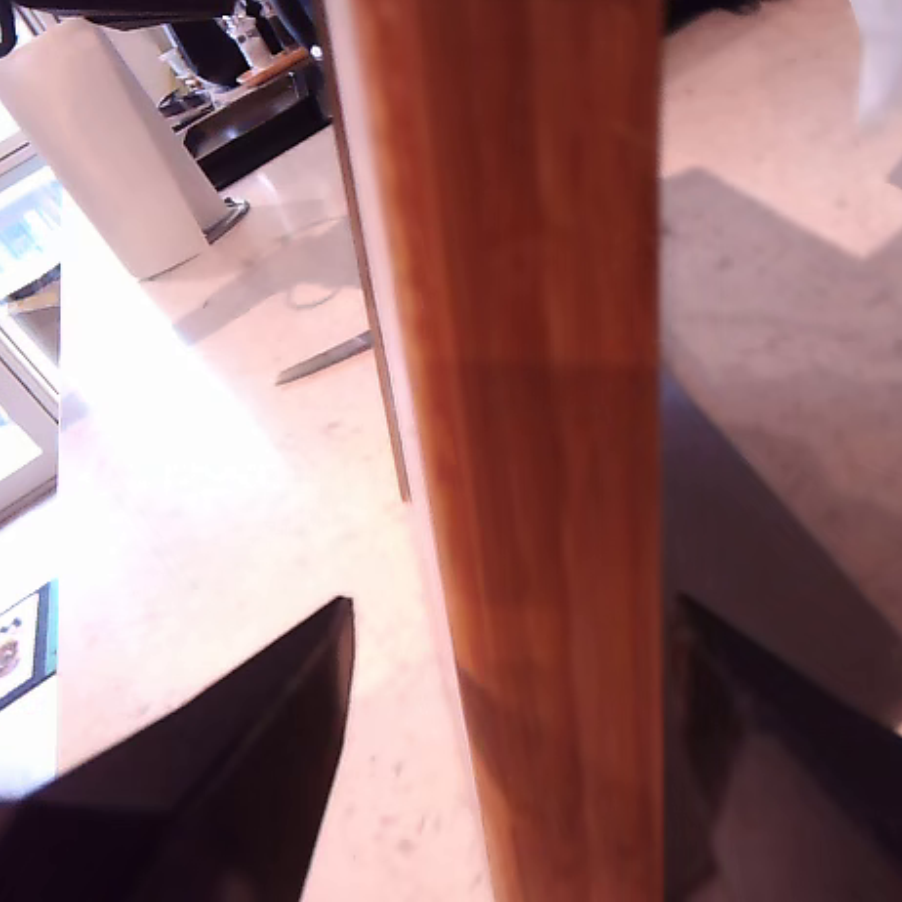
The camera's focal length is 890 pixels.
Q: Find the true width of the paper towel roll @ x=65, y=86. [centimetres] A rough figure will do.
A: 11 centimeters
